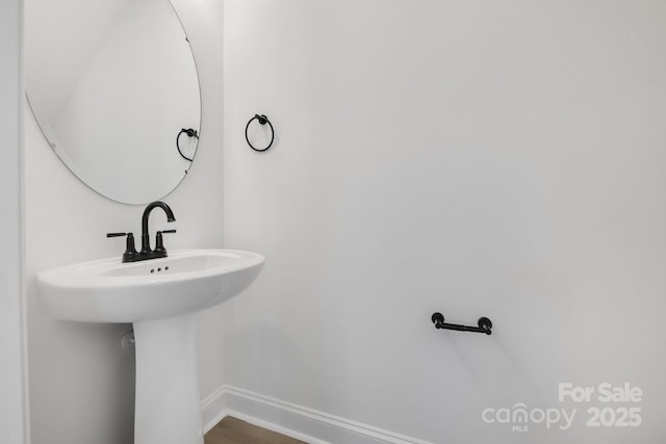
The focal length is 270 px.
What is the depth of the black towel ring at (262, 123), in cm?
132.8
